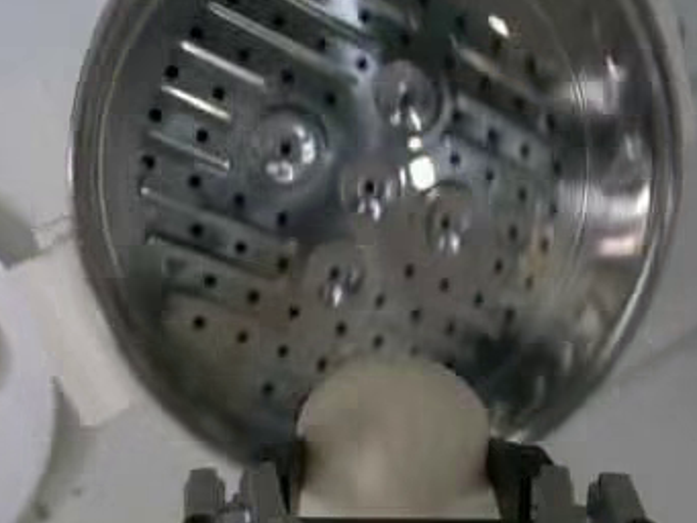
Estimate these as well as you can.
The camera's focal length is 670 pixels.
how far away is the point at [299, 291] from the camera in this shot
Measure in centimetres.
About 37.0 centimetres
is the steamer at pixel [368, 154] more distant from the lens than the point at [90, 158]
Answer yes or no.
Yes
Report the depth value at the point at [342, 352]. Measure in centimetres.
About 38.1 centimetres
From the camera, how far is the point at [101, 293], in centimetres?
About 27.3 centimetres
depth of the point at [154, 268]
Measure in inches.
About 13.7 inches
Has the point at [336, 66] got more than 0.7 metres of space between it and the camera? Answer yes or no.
No
